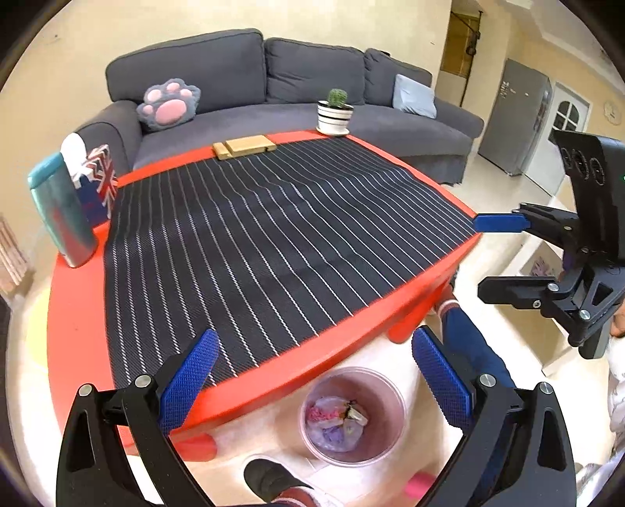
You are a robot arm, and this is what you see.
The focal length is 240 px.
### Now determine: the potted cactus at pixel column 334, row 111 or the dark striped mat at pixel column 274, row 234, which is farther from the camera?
the potted cactus

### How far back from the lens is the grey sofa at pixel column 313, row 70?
985 mm

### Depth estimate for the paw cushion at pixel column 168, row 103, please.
671 mm

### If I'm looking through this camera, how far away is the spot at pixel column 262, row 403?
180 mm

